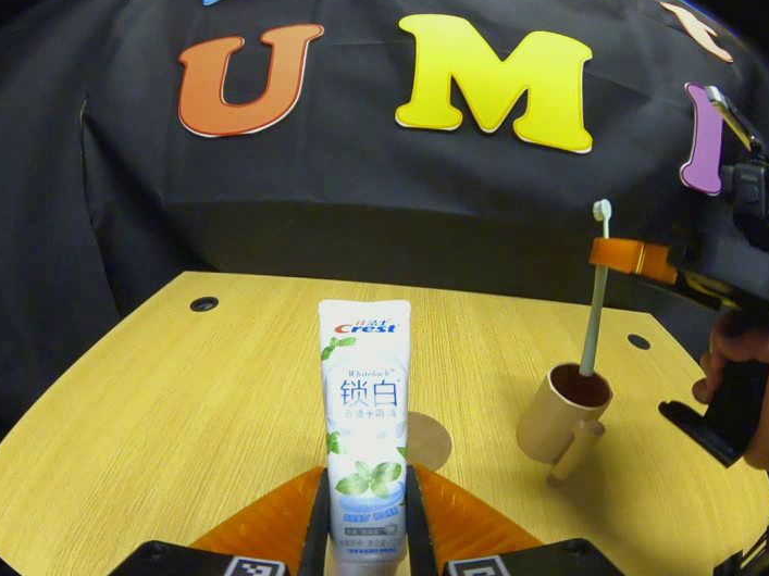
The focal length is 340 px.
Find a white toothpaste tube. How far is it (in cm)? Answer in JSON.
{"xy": [367, 400], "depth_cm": 12.1}
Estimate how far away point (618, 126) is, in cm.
38.7
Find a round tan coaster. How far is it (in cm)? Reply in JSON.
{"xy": [433, 439], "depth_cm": 31.8}
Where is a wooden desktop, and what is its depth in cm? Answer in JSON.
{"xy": [169, 422], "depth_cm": 30.4}
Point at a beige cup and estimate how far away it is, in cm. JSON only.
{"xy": [562, 412], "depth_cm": 25.8}
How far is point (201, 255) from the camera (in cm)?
63.3
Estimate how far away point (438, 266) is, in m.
0.613
